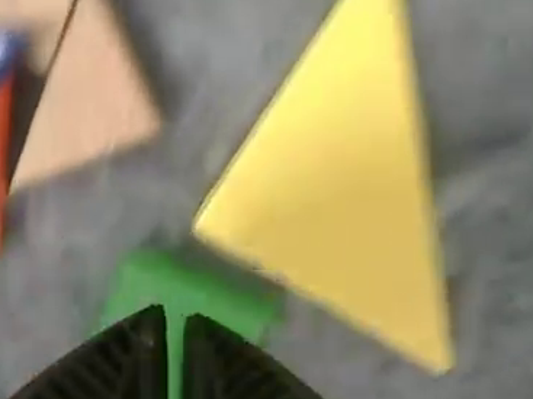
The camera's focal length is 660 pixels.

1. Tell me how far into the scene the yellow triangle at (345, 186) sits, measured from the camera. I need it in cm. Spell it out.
Fourteen centimetres.
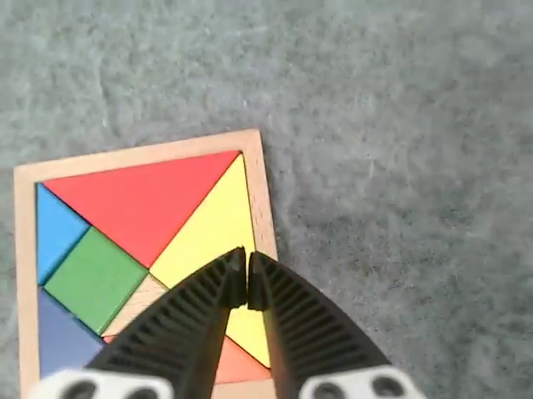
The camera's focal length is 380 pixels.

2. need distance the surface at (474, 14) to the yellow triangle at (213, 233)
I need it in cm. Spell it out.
Seventeen centimetres.
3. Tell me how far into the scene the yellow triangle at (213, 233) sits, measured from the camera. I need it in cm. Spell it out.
Seventeen centimetres.
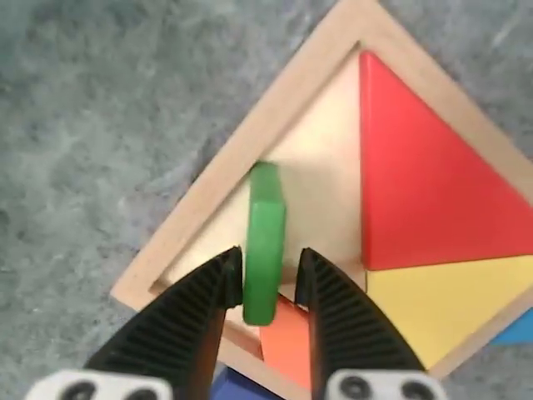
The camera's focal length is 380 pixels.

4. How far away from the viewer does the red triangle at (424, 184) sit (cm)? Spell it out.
Twelve centimetres.
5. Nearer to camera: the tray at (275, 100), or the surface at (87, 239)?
The tray at (275, 100).
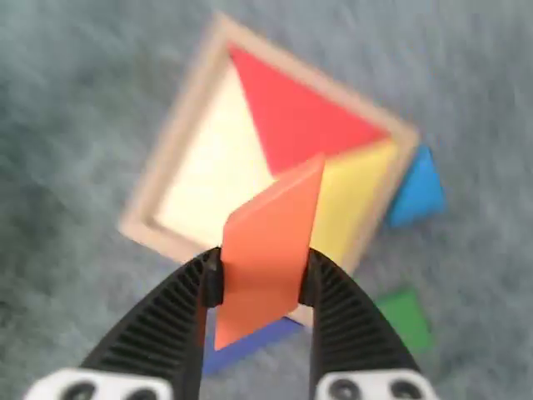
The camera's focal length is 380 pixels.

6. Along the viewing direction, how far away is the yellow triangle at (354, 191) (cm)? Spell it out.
Twenty centimetres.
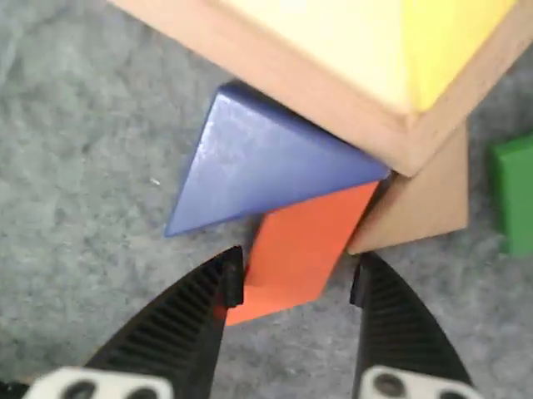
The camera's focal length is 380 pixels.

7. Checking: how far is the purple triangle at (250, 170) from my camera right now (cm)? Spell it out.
Ten centimetres.
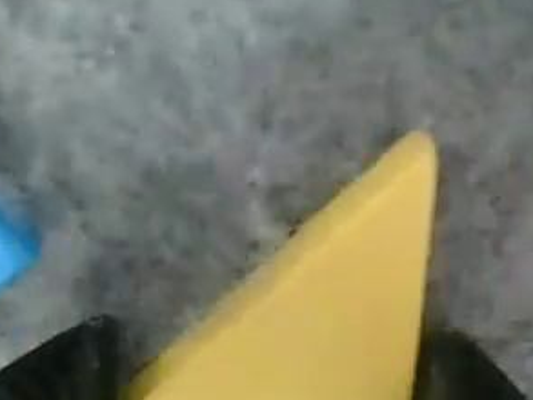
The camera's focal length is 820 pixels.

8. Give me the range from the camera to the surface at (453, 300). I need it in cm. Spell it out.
Twelve centimetres.
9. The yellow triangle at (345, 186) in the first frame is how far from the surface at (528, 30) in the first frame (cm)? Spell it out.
Five centimetres.
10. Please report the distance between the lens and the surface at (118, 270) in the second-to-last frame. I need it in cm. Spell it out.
Thirteen centimetres.
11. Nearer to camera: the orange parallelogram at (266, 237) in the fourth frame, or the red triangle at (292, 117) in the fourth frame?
The orange parallelogram.
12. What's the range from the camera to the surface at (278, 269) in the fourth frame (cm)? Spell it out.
Twelve centimetres.
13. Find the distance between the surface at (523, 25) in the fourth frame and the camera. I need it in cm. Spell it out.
Twenty-one centimetres.
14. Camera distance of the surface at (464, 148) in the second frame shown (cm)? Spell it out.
Eighteen centimetres.
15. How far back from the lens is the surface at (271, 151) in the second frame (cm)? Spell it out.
Nineteen centimetres.
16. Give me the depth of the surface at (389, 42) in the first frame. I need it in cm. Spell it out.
Thirteen centimetres.
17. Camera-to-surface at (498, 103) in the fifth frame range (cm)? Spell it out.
Ten centimetres.
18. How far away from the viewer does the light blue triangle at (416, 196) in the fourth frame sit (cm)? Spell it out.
Twenty-one centimetres.
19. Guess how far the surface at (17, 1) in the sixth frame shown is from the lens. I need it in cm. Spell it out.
Nine centimetres.
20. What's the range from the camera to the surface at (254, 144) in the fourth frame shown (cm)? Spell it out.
Twenty centimetres.
